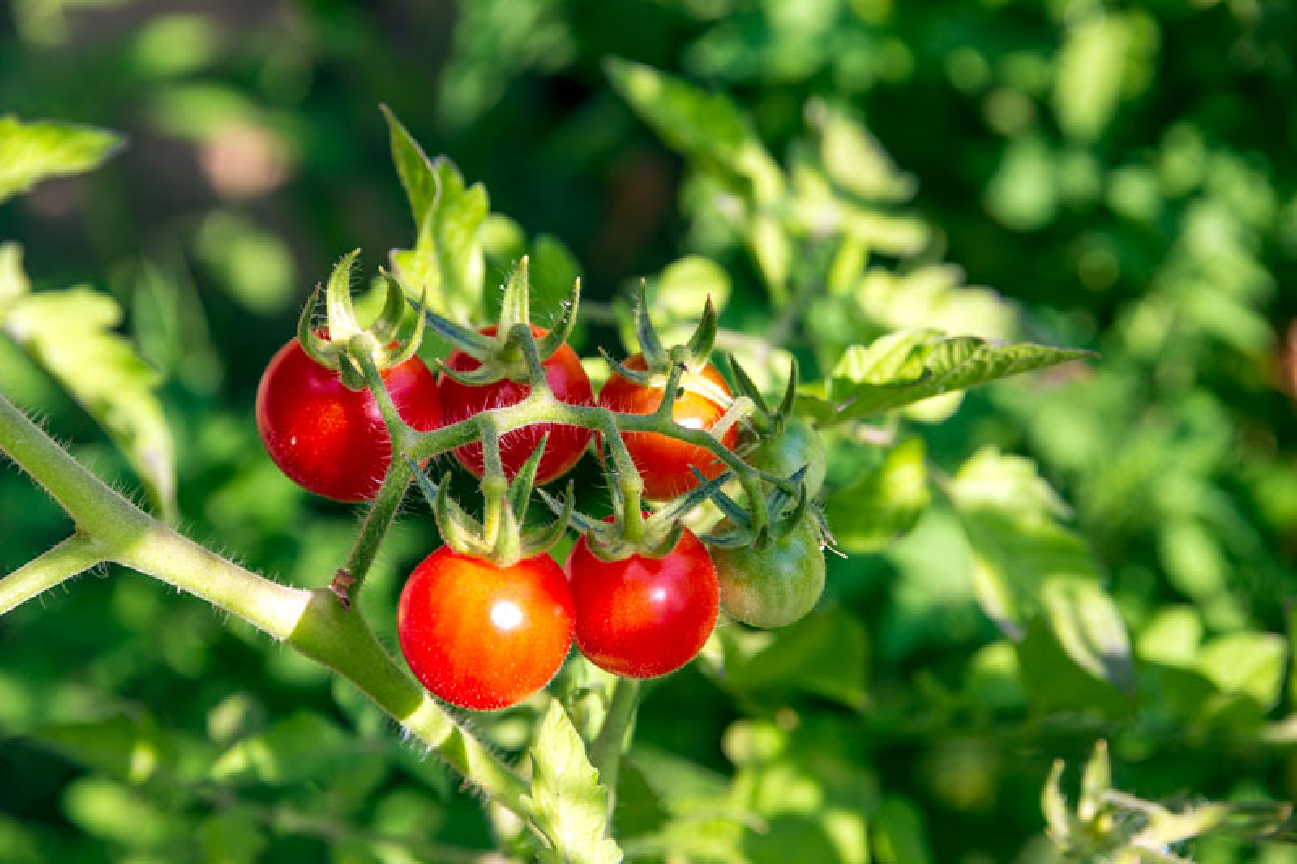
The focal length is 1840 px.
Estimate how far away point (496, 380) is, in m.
0.263
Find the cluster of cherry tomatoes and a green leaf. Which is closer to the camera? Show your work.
Cluster of cherry tomatoes: at (534, 594), depth ≈ 24.5 cm
Green leaf: at (921, 370), depth ≈ 27.3 cm
Compare the depths: 24.5 < 27.3
Closer: cluster of cherry tomatoes
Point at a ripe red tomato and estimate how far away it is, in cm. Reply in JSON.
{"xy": [336, 422], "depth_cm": 26.1}
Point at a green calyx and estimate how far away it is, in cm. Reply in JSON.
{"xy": [634, 519], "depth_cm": 24.7}
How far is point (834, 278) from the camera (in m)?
0.366
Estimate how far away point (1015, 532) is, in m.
0.324
